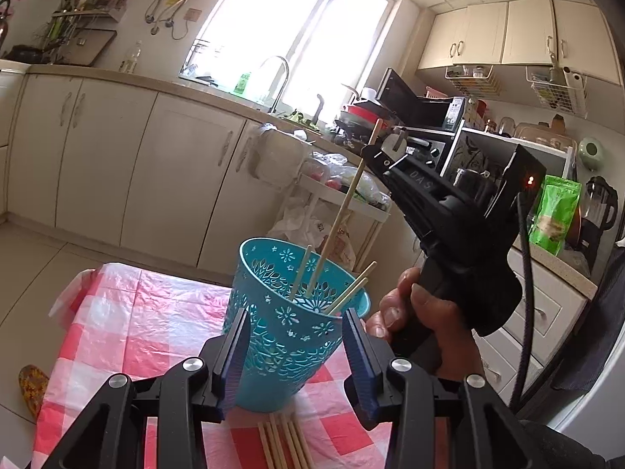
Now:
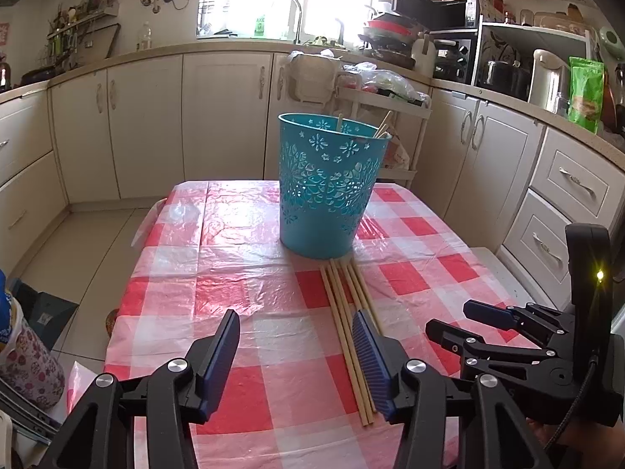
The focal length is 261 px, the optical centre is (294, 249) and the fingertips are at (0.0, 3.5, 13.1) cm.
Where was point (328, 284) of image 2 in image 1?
[266, 446]
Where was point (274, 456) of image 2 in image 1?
out of view
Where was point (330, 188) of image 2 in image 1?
[287, 362]
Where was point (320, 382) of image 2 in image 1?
out of view
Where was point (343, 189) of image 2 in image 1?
[302, 363]
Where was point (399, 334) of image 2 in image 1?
out of view
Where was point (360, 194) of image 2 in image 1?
[319, 364]
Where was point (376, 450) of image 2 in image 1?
out of view
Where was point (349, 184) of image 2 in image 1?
[310, 360]
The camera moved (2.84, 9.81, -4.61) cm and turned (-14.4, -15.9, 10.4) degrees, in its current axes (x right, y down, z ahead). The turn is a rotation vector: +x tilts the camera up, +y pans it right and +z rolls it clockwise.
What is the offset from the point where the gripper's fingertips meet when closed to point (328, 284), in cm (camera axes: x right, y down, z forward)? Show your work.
Match in image 1: (266, 446)
Lens distortion: too large to triangulate
Depth ≈ 28.7 cm
Right of the camera = (x - centre x) × depth / focal length = (328 - 294) × 28.7 / 261 = 3.7 cm
Down from the camera = (y - centre y) × depth / focal length = (284 - 249) × 28.7 / 261 = 3.8 cm
From the fingertips = (right, down, depth) - fingertips = (3.7, 3.8, 28.7) - (0.0, 3.5, 13.1) = (3.7, 0.3, 15.6) cm
Between the fingers? no
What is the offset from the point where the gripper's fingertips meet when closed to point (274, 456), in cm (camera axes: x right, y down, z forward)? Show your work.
Match in image 1: out of view, so can't triangulate
Depth ≈ 13.5 cm
Right of the camera ≈ -1.3 cm
Down from the camera ≈ 13.9 cm
From the fingertips = (right, down, depth) - fingertips = (-1.3, 13.9, 13.5) - (0.0, 3.5, 13.1) = (-1.3, 10.4, 0.4) cm
Between the fingers? no
